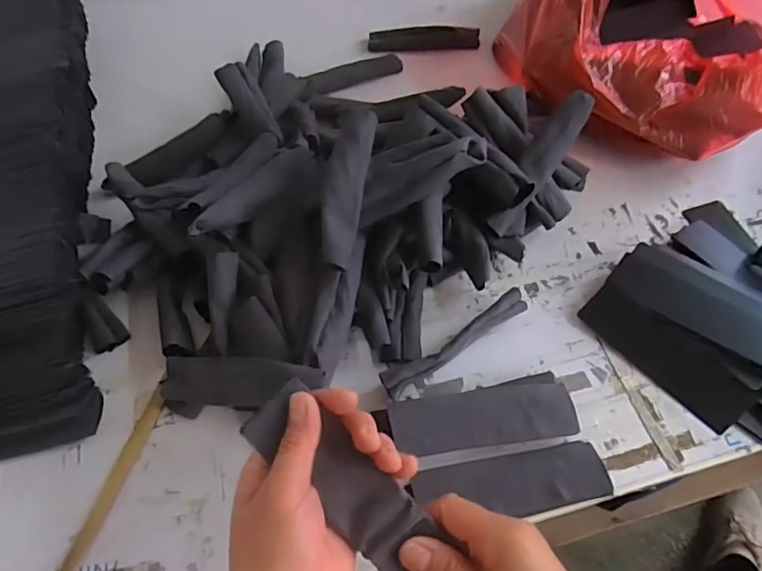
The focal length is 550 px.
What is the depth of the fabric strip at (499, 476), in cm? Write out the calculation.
Edge pixels: (418, 502), (605, 467)
Physical span ~ 14.8 cm
Span in pixels = sqrt((605 - 418)**2 + (502 - 467)**2) = 190 px
Depth = focal length * physical span / span in pixels = 550 * 14.8 / 190 = 42.8 cm
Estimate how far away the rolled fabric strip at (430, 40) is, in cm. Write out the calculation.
Edge pixels: (367, 40), (479, 36)
Physical span ~ 15.0 cm
Span in pixels = sqrt((479 - 367)**2 + (40 - 36)**2) = 112 px
Depth = focal length * physical span / span in pixels = 550 * 15.0 / 112 = 73.7 cm
